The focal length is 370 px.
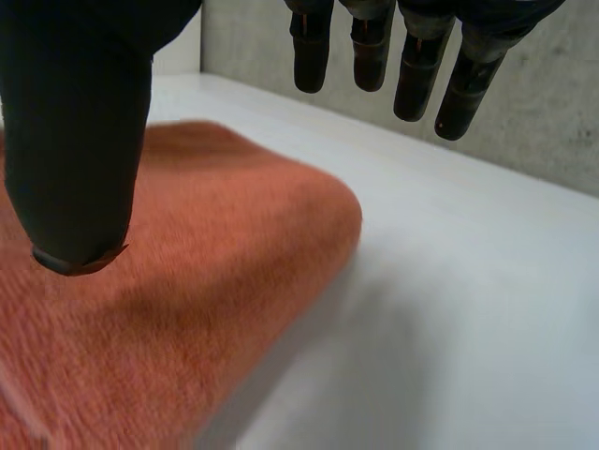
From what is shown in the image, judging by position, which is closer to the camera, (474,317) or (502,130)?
(474,317)

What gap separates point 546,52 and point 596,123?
0.379 feet

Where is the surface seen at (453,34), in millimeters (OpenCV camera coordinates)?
(239, -285, 555)

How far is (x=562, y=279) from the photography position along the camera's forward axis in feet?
0.974

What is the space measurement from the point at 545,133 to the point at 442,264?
37.1 centimetres

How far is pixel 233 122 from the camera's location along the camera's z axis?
551 mm

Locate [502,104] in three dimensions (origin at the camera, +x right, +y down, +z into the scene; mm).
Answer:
(306, -174, 544)

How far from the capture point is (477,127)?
1.883 ft

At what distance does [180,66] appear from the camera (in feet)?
2.737

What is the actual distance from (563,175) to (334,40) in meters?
0.436

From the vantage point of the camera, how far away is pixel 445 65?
22.61 inches

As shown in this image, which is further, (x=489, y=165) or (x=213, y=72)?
(x=213, y=72)

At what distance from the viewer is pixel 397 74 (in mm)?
620

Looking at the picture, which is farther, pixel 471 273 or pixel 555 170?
pixel 555 170

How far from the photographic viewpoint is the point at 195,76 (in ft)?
2.725

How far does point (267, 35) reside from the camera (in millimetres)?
756

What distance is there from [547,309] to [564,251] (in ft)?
0.381

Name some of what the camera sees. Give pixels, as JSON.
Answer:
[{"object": "cloth", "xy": [169, 300]}]
